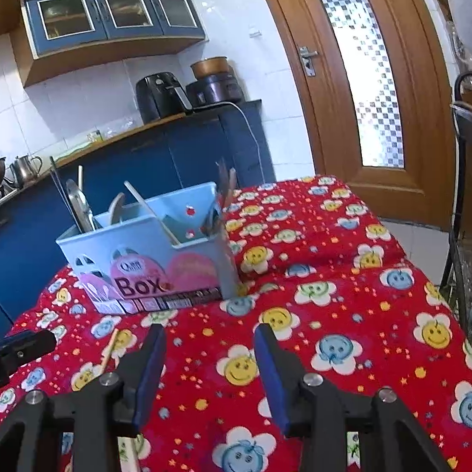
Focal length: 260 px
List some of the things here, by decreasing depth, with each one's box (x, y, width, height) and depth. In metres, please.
black rice cooker: [186, 72, 59, 35]; 1.232 m
brown pot: [191, 57, 40, 23]; 1.168 m
black air fryer: [136, 72, 56, 52]; 1.091 m
silver metal kettle: [5, 155, 38, 34]; 0.890 m
light blue plastic box: [57, 183, 182, 131]; 0.257 m

